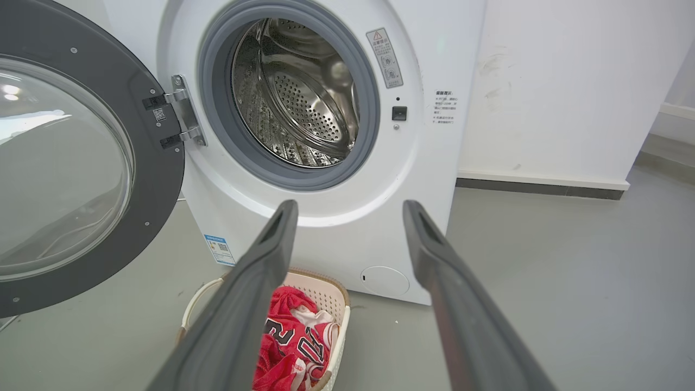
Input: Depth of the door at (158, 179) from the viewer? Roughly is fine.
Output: Roughly 20 in from the viewpoint.
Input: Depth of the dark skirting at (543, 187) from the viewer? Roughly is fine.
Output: Roughly 39 in from the viewpoint.
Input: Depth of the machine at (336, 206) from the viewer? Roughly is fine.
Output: Roughly 22 in from the viewpoint.
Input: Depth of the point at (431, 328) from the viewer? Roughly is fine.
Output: Roughly 24 in from the viewpoint.
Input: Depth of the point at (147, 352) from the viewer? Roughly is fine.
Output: Roughly 24 in from the viewpoint.
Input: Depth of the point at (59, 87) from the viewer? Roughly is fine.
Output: Roughly 14 in from the viewpoint.
